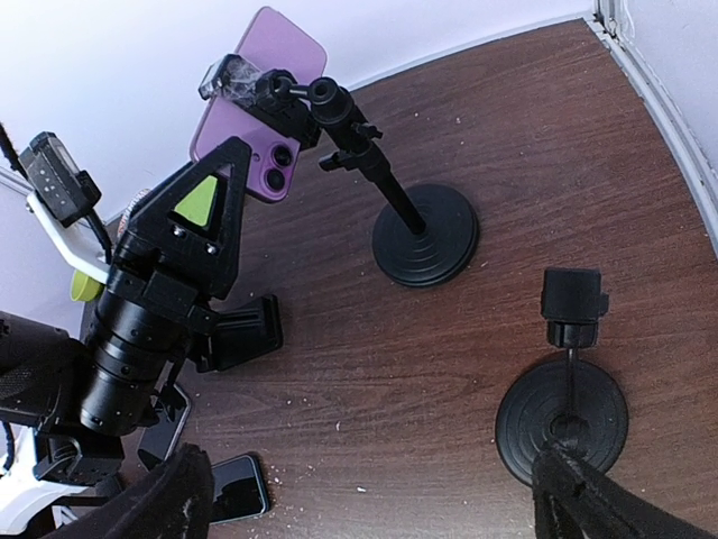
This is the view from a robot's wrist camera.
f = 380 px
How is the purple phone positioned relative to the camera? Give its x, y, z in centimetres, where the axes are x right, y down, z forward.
(-6.1, -14.7, 21.8)

